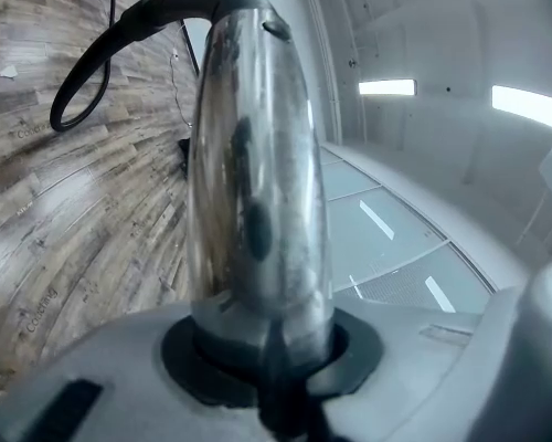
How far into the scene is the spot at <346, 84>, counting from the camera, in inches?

about 113.5 inches

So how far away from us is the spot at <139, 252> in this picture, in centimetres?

about 86.6 centimetres

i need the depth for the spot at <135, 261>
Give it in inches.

about 32.0 inches

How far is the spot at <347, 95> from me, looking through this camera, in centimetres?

about 304.8 centimetres

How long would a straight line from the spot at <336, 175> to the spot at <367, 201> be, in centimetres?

about 82.5 centimetres

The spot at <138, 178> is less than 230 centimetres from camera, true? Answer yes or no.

yes

